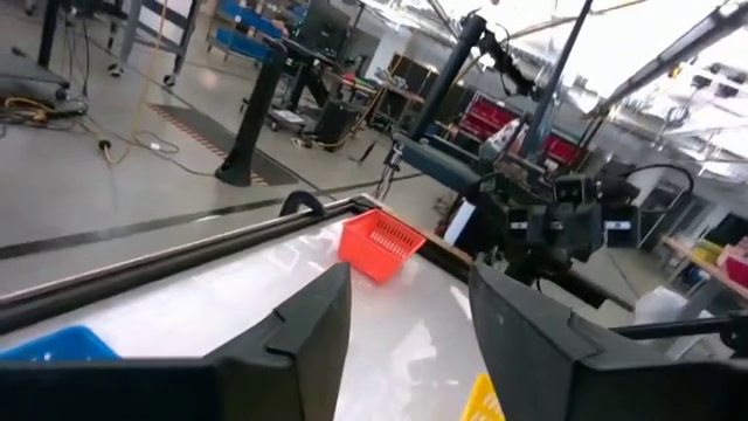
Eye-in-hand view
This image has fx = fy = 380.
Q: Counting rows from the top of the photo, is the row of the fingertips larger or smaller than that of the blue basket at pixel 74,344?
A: smaller
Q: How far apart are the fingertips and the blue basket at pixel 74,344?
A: 24.5 cm
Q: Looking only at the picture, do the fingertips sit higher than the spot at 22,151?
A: no
